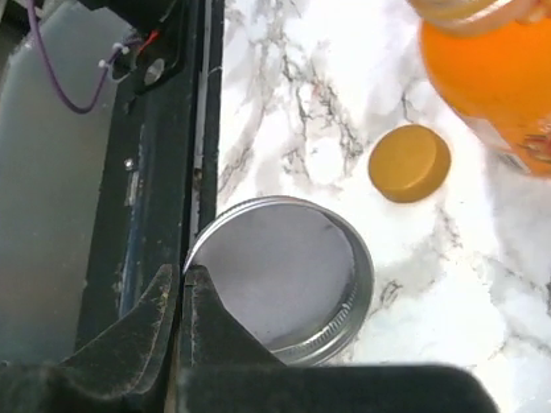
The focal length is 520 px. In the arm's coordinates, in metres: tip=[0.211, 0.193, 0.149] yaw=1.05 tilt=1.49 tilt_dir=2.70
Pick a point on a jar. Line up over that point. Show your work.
Jar: at (521, 4)
Spot straight below the gripper: (402, 375)
Error right in the picture ≈ 0.102 m
Error up in the picture ≈ 0.070 m
Picture right, in the arm's axes = (cos(yaw), sin(yaw)) = (cos(1.05), sin(1.05)) = (0.498, 0.867)
Picture up, in the arm's axes = (-sin(yaw), cos(yaw)) = (-0.867, 0.498)
Move = error right × picture right + error up × picture up = 0.102 × (0.498, 0.867) + 0.070 × (-0.867, 0.498) = (-0.010, 0.123) m
Target = tip + move = (0.211, 0.193) + (-0.010, 0.123) = (0.201, 0.316) m
Distance to move = √((-0.010)² + 0.123²) = 0.123 m
Lined up before moving (within 0.02 m)? 0.123 ≥ 0.02, so no
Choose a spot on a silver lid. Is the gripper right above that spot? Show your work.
Silver lid: at (288, 267)
Spot straight below the gripper: (402, 375)
Error right in the picture ≈ 0.023 m (measured in the arm's xy plane; from this camera angle, the point appears left of the landing spot)
Error up in the picture ≈ 0.002 m
Picture right, in the arm's axes = (cos(yaw), sin(yaw)) = (cos(1.05), sin(1.05)) = (0.498, 0.867)
Picture up, in the arm's axes = (-sin(yaw), cos(yaw)) = (-0.867, 0.498)
Move = error right × picture right + error up × picture up = 0.023 × (0.498, 0.867) + 0.002 × (-0.867, 0.498) = (0.010, 0.021) m
Target = tip + move = (0.211, 0.193) + (0.010, 0.021) = (0.221, 0.214) m
Distance to move = √(0.010² + 0.021²) = 0.023 m
Lined up (within 0.02 m)? 0.023 ≥ 0.02, so no
